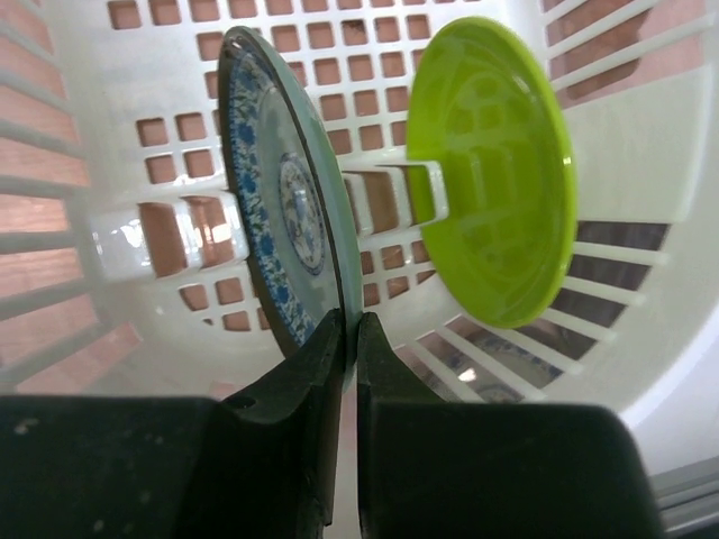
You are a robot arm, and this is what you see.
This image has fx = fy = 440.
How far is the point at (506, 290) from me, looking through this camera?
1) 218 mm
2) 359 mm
1)
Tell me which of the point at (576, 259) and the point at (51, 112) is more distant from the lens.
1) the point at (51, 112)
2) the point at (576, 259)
2)
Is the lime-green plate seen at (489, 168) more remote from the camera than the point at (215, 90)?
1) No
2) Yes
1)
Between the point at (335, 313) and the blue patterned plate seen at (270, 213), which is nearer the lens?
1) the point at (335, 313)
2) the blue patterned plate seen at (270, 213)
1)
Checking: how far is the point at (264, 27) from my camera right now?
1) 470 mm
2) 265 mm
2)
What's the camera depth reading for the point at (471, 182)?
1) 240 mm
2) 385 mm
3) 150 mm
1)
